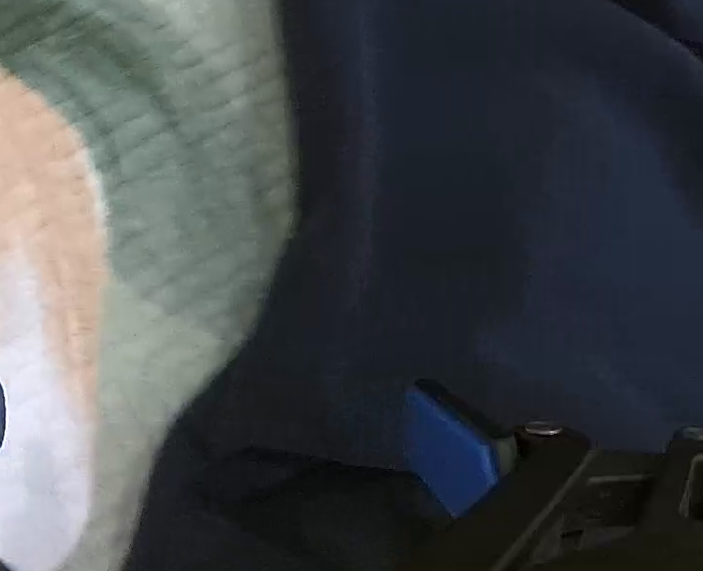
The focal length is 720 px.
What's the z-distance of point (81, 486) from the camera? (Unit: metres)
About 0.178 meters from the camera.
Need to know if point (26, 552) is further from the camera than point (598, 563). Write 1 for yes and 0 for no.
1
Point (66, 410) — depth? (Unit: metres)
Its depth is about 0.180 meters.
